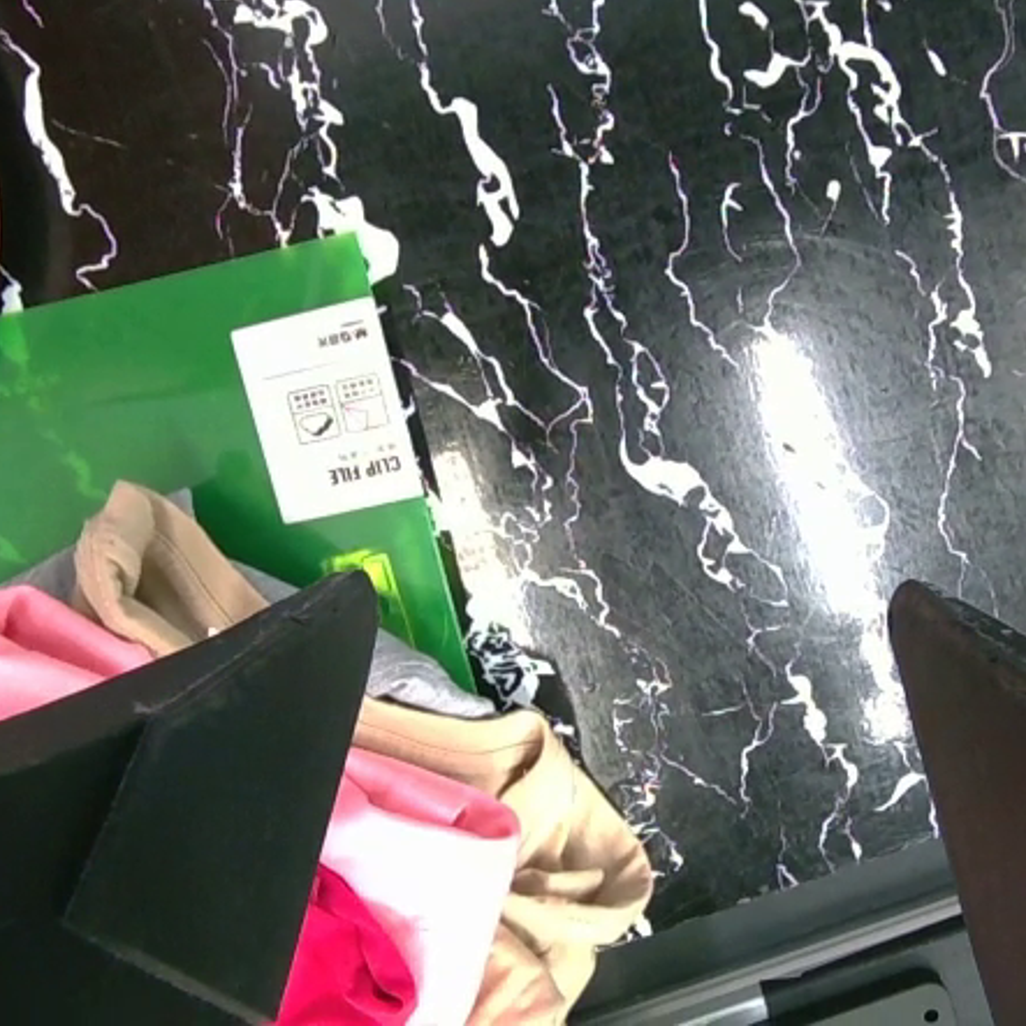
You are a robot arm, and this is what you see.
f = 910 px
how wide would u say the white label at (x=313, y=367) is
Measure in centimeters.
5.2
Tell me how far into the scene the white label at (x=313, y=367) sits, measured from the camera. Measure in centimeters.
31.4
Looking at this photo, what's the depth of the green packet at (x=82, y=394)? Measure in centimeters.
31.8
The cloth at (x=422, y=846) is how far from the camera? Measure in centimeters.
26.6
